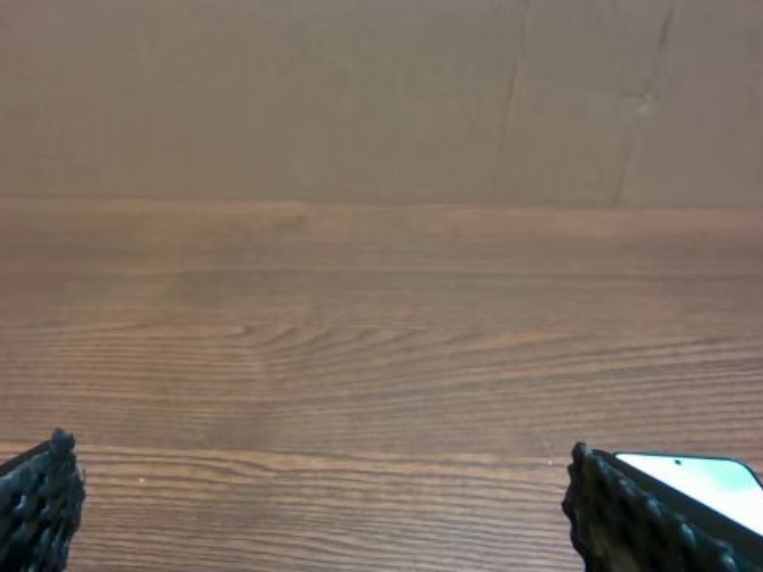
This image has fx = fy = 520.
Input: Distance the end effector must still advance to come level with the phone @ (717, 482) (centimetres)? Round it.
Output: Approximately 13 centimeters
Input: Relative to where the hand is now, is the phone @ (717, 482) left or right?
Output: Right
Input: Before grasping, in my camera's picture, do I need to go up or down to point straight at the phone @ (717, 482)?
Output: Down
